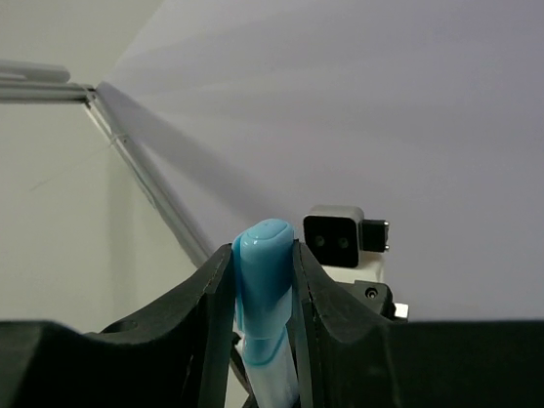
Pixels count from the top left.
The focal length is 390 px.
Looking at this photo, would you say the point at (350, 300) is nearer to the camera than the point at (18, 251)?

Yes.

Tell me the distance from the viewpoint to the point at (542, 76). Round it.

Approximately 50 cm.

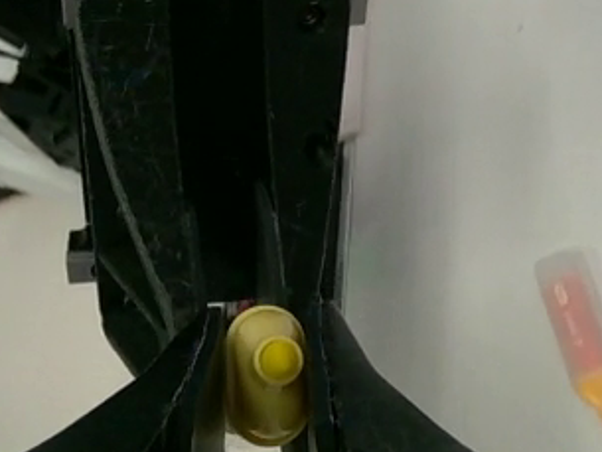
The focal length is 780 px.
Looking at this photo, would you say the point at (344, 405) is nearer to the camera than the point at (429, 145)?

Yes.

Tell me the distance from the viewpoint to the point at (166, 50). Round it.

Approximately 19 cm.

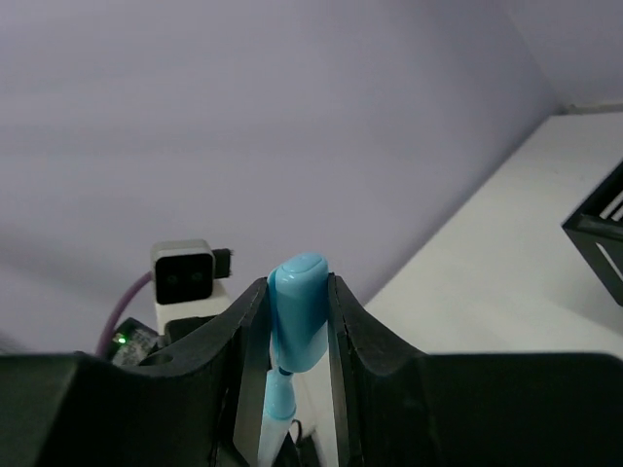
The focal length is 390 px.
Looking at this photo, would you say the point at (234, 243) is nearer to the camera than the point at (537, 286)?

No.

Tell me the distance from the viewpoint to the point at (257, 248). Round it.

Approximately 69 cm.

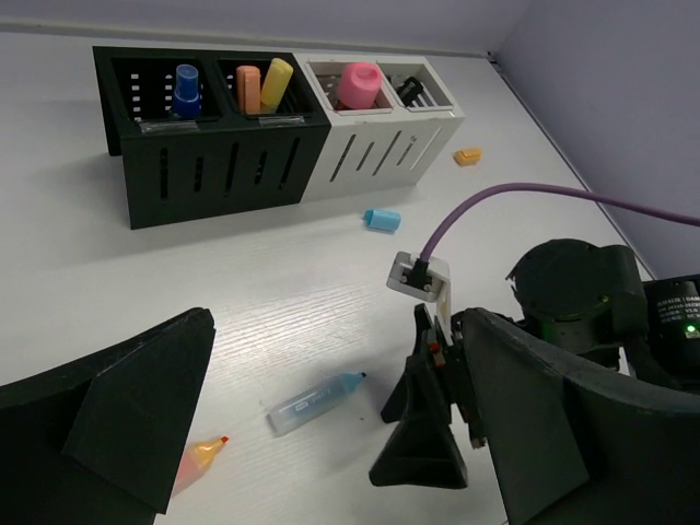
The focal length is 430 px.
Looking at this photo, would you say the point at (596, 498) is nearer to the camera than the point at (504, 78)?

Yes.

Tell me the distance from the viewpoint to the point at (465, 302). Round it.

Approximately 53 cm.

